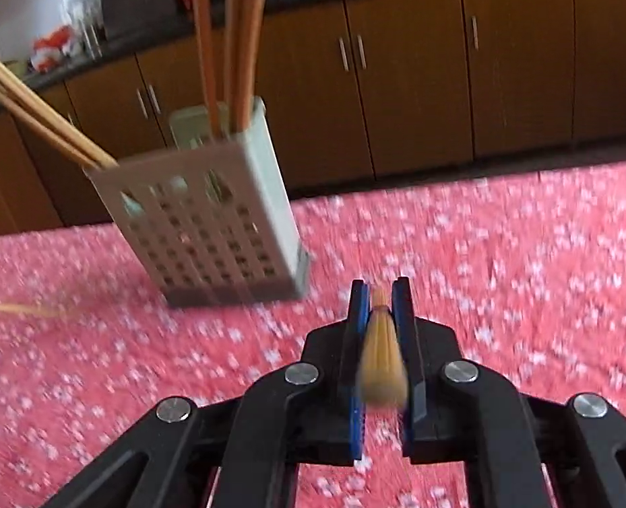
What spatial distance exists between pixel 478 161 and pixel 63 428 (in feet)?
5.260

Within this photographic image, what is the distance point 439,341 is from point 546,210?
1.022 ft

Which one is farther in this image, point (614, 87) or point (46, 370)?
point (614, 87)

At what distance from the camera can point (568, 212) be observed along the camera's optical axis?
0.326 meters

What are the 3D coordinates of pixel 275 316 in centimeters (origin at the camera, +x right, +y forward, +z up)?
(-3.0, 32.4, -4.9)

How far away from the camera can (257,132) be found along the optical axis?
259mm

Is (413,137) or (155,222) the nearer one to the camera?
(155,222)

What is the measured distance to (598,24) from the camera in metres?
1.045

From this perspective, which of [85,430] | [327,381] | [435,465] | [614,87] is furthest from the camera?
[614,87]

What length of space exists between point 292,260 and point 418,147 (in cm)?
126.7

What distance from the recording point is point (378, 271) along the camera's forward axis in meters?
0.334

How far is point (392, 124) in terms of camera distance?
140.4 centimetres

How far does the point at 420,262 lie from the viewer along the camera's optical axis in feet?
1.083

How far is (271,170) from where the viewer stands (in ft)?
0.928

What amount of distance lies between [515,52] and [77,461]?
1518 millimetres

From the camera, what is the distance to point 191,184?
10.42 inches

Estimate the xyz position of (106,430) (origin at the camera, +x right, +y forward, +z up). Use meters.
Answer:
(-0.158, 0.266, -0.137)

